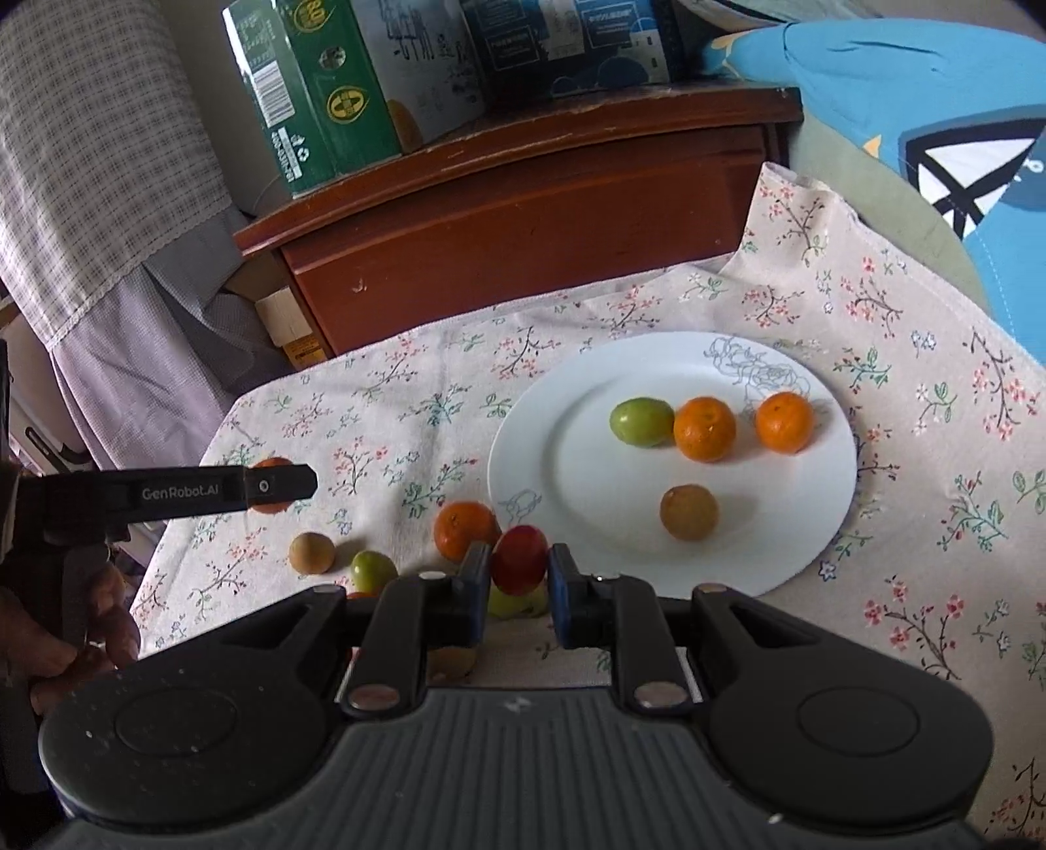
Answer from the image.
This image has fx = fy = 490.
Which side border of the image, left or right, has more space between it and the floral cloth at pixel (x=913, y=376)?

left

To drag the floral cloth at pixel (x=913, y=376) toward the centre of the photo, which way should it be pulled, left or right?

left

